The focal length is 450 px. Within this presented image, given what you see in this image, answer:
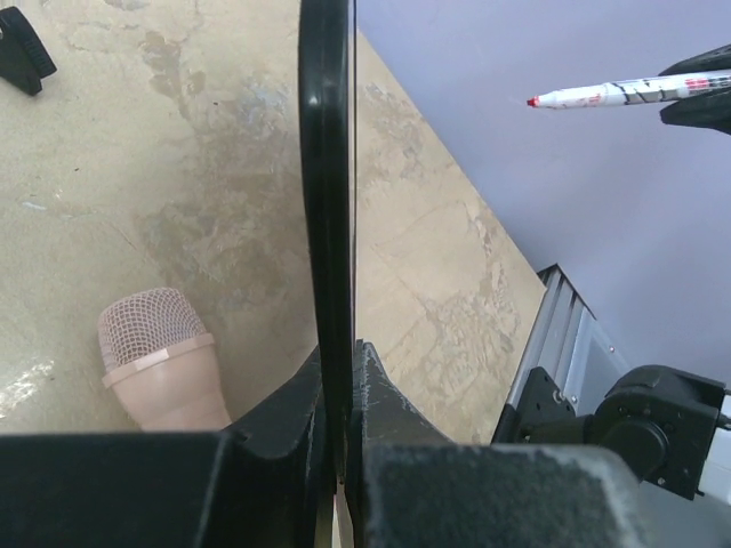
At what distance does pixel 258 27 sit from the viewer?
399 millimetres

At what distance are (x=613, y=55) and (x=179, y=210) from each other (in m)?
0.459

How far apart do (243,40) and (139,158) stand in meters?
0.172

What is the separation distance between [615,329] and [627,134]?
26.8cm

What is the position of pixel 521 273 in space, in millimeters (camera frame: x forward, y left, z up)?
(543, -181, 5)

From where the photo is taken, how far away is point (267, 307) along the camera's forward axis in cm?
28.8

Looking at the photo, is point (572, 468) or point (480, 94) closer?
point (572, 468)

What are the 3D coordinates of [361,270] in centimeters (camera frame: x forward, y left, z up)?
(35.9, 0.9, 0.6)

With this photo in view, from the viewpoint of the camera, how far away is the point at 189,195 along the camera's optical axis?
282 mm

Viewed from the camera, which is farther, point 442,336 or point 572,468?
point 442,336

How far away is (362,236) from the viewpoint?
0.376 meters

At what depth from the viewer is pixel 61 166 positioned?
237mm

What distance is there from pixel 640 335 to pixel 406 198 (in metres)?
0.401

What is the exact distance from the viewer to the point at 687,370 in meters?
0.595

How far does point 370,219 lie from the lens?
39.2 cm

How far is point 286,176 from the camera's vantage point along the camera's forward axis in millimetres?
346

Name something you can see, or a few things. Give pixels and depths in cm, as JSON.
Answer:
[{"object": "pink microphone", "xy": [161, 355], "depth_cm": 18.8}, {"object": "white red-ink marker", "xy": [628, 90], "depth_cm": 18.2}]

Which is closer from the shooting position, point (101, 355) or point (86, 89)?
point (101, 355)
